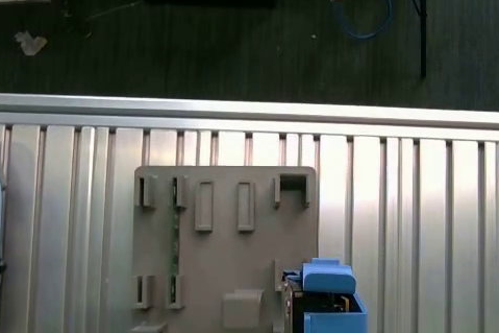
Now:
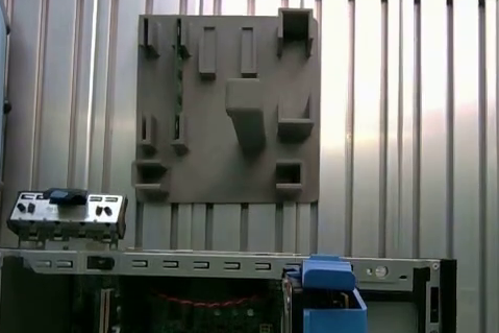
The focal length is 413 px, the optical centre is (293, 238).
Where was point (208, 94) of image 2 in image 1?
[205, 250]
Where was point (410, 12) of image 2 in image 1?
[410, 154]
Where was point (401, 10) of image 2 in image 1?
[400, 153]
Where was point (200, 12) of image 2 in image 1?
[197, 161]
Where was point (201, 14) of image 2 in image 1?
[198, 164]
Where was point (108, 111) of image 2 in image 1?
[104, 263]
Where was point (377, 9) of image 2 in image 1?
[376, 152]
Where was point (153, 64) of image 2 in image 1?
[149, 219]
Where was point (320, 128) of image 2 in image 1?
hidden
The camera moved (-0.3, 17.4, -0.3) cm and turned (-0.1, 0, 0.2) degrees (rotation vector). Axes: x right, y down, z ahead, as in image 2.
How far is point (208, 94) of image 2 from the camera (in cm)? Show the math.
In image 1: (205, 250)
Lens distortion: small
Corrected for the turn = (205, 250) rotated by (0.1, 0, -0.2) degrees = (205, 250)
Parallax in y = 250 − 94 = 156 px
Pixels from centre = 250 − 238 = 12 px
Depth = (focal length × move down − pixels from centre × move ahead) / parallax = (413 × 17.4 − 12 × (-0.3)) / 156 = (7186.2 − (-3.6)) / 156 = 7189.8 / 156 = 46.1 cm
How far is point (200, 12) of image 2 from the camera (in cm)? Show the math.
In image 1: (197, 161)
Lens distortion: small
Corrected for the turn = (197, 161) rotated by (0.1, 0, -0.2) degrees = (197, 161)
Parallax in y = 161 − 12 = 149 px
Pixels from centre = 161 − 238 = -77 px
Depth = (focal length × move down − pixels from centre × move ahead) / parallax = (413 × 17.4 − (-77) × (-0.3)) / 149 = (7186.2 − 23.1) / 149 = 7163.1 / 149 = 48.1 cm
